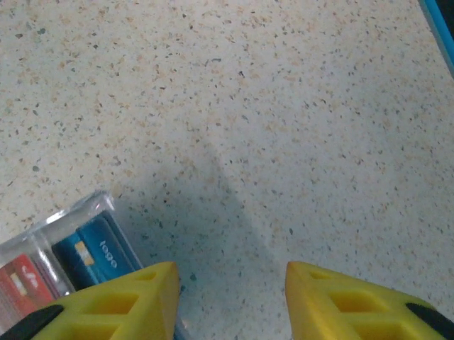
whats the distance gripper tips -> the blue credit card @ (95, 255)
A. 4.5 centimetres
B. 6.5 centimetres
C. 3.2 centimetres
B. 6.5 centimetres
